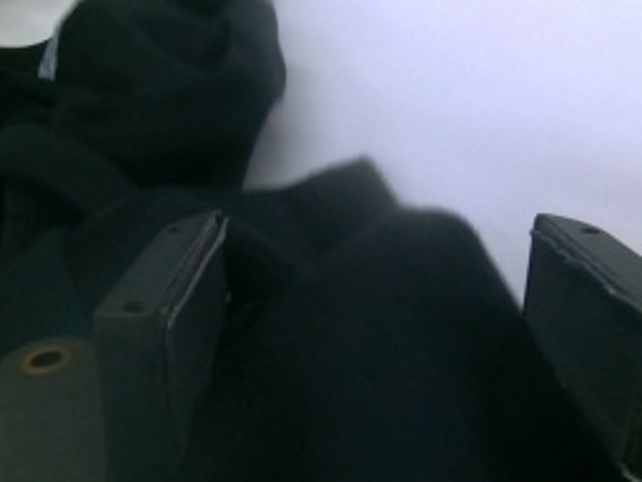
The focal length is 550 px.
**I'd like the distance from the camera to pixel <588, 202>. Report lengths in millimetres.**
159

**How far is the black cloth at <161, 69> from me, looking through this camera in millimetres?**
164

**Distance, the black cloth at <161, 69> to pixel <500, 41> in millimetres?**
126

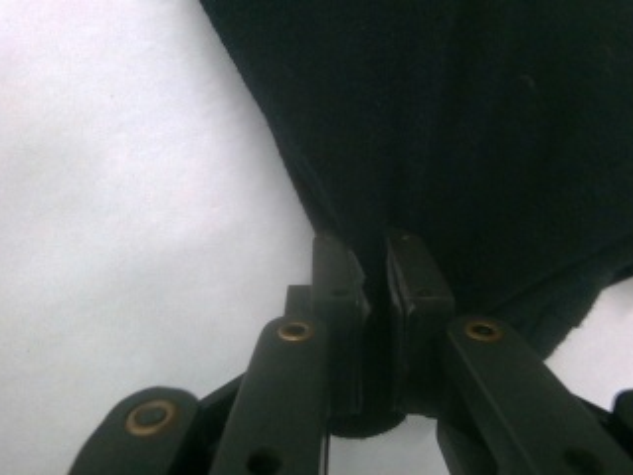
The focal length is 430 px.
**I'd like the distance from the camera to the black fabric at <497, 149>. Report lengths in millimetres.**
150

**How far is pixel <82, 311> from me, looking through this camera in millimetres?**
120

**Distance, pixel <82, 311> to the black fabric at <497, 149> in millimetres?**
142

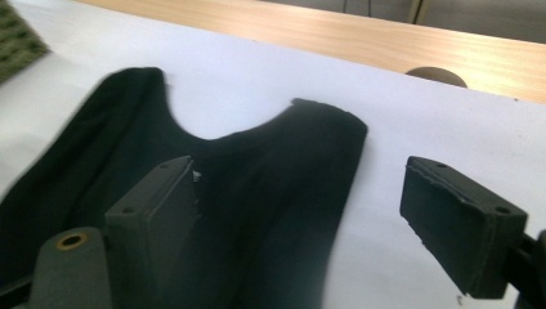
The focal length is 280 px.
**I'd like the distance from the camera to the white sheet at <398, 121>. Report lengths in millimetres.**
182

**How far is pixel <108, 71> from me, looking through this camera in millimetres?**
254

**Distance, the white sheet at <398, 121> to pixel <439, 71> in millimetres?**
91

